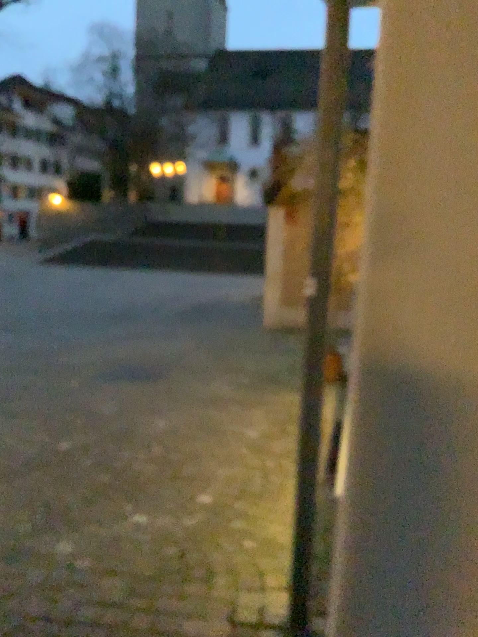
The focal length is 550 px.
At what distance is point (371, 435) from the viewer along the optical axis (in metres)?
0.76

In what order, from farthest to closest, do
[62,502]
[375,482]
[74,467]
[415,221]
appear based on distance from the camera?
[74,467] > [62,502] > [375,482] > [415,221]

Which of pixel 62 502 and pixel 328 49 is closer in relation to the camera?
pixel 328 49

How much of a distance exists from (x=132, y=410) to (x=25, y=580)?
2365mm

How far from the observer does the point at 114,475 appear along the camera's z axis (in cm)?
335

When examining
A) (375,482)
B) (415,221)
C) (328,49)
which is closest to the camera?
(415,221)

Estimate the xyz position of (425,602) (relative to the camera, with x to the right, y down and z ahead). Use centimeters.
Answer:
(26, 40, 75)

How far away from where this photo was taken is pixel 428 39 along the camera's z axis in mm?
646

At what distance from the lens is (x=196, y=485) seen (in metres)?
3.18

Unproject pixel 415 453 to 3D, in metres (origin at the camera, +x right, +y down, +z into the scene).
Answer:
(0.24, 0.19, 0.73)

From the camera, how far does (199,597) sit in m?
2.15

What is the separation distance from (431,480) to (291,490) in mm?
2456

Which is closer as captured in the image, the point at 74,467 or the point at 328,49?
the point at 328,49

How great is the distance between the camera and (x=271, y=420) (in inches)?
170

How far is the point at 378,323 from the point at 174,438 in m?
3.45

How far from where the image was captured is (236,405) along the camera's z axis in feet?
15.5

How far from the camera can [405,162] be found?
68cm

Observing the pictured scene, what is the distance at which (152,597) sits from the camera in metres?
2.17

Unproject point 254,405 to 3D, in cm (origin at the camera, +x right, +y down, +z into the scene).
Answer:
(14, 81, 472)

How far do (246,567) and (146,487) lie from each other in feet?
3.34

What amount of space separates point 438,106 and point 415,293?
22 centimetres

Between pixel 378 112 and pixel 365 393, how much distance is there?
1.23ft

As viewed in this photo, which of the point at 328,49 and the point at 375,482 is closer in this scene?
the point at 375,482
